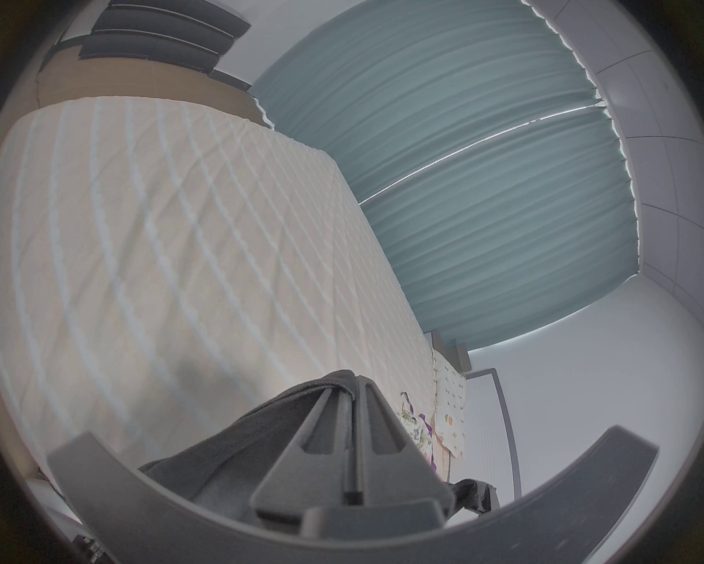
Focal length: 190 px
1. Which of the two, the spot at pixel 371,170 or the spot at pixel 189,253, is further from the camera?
In terms of distance to the camera, between the spot at pixel 371,170 and the spot at pixel 189,253 the larger belongs to the spot at pixel 371,170.
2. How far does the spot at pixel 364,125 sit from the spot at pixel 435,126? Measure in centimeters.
Between the spot at pixel 435,126 and the spot at pixel 364,125, the distance is 52 cm.
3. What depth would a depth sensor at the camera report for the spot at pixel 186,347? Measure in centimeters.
Relative to the camera, the spot at pixel 186,347 sits at a depth of 20 cm.
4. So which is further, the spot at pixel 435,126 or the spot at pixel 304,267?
Of the spot at pixel 435,126 and the spot at pixel 304,267, the more remote from the camera is the spot at pixel 435,126.
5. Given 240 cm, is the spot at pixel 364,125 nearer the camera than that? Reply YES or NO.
YES
